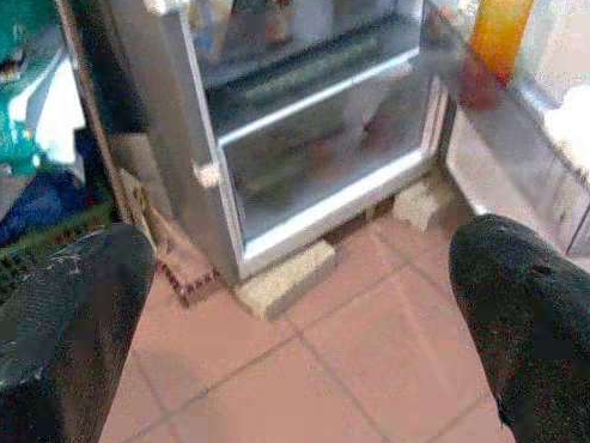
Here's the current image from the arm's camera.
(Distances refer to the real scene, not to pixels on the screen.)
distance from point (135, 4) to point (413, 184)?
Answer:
71.3 cm.
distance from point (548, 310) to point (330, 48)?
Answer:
87.6 cm.
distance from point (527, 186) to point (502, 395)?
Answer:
67.1 cm.
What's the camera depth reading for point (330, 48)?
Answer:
88.5 cm.
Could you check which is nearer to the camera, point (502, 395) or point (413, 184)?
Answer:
Point (502, 395).
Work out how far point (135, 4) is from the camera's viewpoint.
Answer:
57.5 cm.
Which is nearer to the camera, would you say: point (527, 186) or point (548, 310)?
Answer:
Point (548, 310).
